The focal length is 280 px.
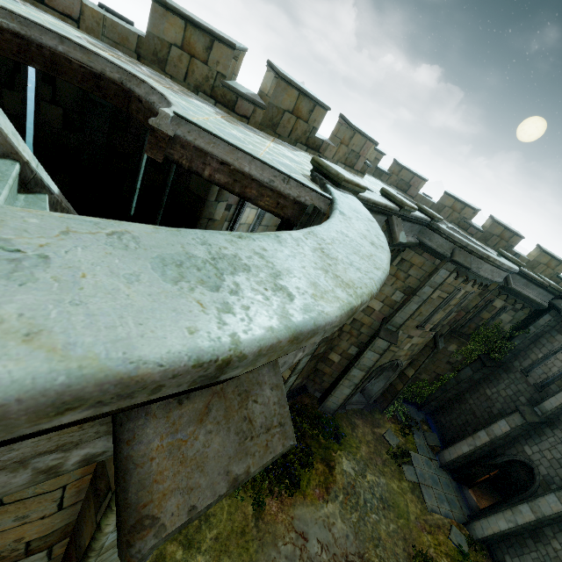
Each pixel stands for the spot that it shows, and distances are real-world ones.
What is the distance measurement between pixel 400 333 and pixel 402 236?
21.6 ft

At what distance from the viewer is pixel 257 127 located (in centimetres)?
786

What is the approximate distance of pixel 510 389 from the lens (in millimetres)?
15031

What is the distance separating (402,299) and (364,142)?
6.72 m

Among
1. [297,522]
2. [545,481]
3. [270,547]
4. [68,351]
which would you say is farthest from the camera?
[545,481]

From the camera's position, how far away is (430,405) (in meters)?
18.0

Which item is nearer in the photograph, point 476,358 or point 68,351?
point 68,351

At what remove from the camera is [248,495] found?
10031 mm

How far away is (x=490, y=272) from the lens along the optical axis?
1146cm

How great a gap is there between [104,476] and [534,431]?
18461 mm

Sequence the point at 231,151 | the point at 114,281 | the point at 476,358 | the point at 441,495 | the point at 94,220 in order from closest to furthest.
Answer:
the point at 114,281
the point at 94,220
the point at 231,151
the point at 441,495
the point at 476,358

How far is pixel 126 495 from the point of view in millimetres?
1006

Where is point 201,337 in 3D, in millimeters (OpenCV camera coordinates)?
(-274, 196, 970)

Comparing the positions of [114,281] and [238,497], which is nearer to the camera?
[114,281]

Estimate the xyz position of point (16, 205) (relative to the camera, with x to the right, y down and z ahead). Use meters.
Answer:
(-2.53, -0.73, 2.69)

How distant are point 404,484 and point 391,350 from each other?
6.47 meters

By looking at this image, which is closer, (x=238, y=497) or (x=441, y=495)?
(x=238, y=497)

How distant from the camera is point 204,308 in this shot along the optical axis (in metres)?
1.09

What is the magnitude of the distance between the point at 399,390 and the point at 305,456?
7002mm

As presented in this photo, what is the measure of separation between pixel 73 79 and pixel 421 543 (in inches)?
725

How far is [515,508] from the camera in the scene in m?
12.0

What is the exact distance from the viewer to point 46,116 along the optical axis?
736cm

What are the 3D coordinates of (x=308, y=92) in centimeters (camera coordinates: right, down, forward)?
(79, -536, 800)
